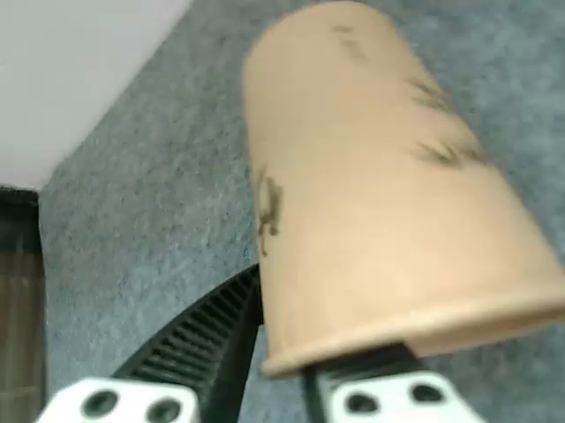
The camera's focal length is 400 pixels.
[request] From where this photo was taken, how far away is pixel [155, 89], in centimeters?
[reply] 24.6 centimeters
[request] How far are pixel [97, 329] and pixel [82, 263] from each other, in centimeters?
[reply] 5.4 centimeters
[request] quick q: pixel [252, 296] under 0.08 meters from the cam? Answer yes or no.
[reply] No
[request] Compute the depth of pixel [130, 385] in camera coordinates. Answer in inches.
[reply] 3.0 inches
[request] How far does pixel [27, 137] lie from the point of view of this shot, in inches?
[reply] 12.6 inches
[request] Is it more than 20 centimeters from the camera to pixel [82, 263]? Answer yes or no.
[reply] Yes
